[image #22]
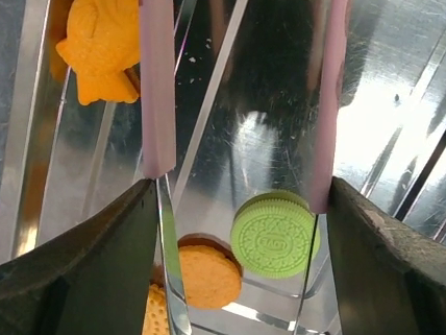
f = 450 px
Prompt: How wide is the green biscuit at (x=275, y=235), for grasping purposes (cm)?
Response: 4.2

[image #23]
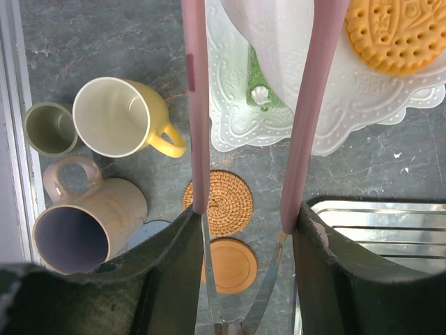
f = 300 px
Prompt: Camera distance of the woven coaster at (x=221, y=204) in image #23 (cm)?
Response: 42.5

